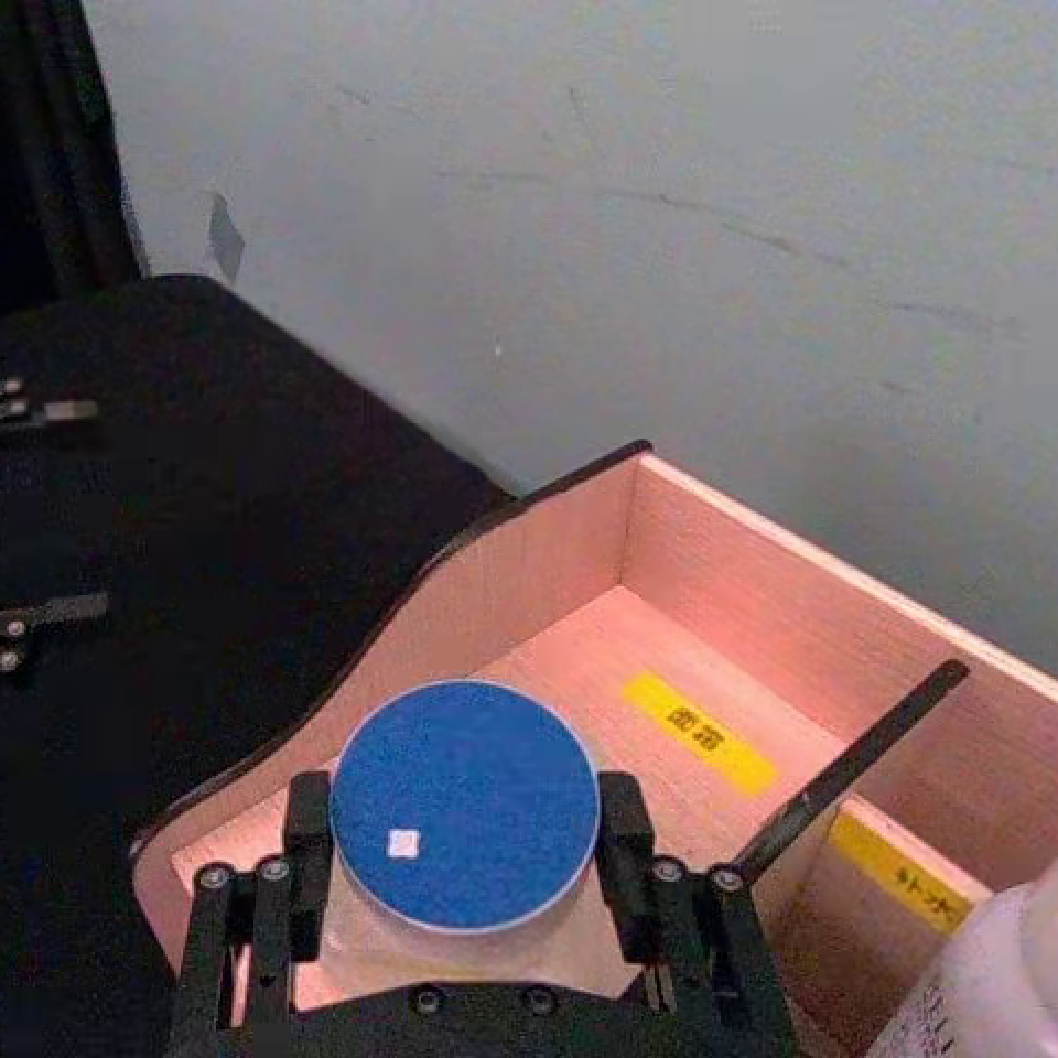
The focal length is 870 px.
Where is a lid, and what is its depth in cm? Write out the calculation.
Location: (463, 805)
Opposite edges: (357, 878), (574, 734)
Size in pixels = √((574 - 357)² + (878 - 734)²) = 260 px
Physical size ≈ 4.5 cm
Depth = focal length · physical size / size in pixels = 870 · 4.5 / 260 = 15.1 cm
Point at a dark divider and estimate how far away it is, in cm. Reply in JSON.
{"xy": [847, 761], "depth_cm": 18.8}
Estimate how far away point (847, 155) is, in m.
0.268
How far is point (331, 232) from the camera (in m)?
0.553
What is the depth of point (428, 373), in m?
0.527
